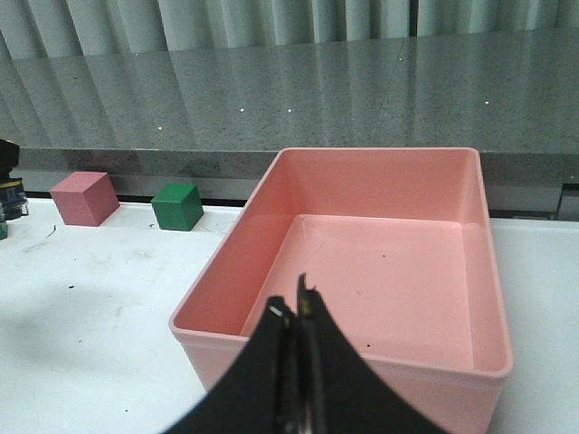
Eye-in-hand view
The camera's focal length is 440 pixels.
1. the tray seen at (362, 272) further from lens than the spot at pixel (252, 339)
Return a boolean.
true
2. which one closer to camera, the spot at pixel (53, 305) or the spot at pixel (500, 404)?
the spot at pixel (500, 404)
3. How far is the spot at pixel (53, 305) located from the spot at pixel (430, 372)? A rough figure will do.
~45 cm
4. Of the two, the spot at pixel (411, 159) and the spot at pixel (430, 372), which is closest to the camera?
the spot at pixel (430, 372)
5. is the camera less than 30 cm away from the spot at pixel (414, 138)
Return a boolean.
false
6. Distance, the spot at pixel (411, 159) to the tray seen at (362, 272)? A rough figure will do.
~15 cm
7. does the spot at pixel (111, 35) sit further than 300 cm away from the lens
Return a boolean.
false
